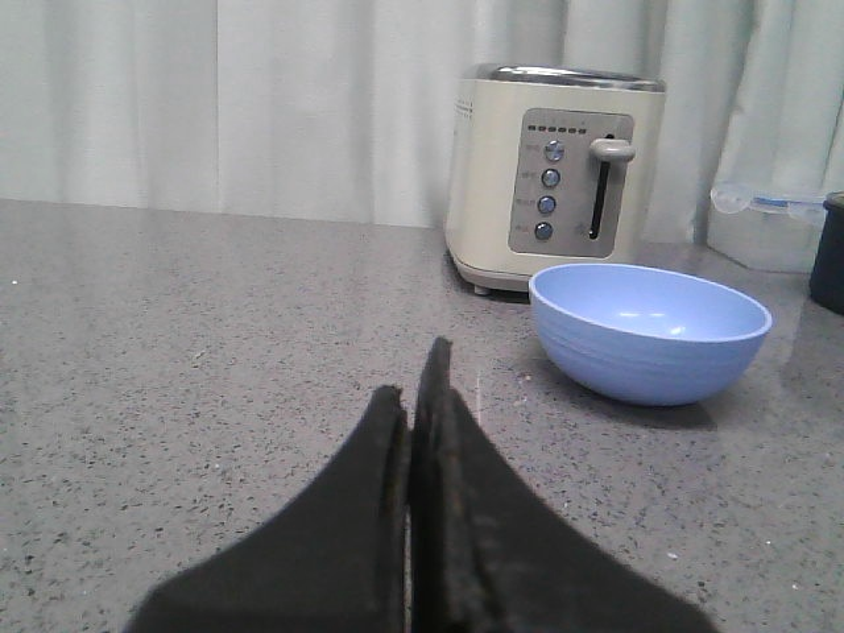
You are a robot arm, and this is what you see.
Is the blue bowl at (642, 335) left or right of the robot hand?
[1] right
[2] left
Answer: [1] right
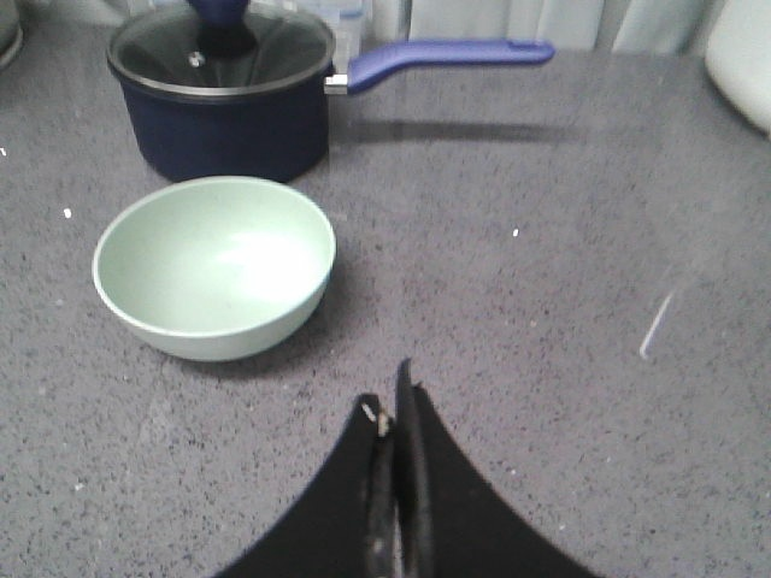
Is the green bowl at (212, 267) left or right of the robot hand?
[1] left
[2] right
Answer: [1] left
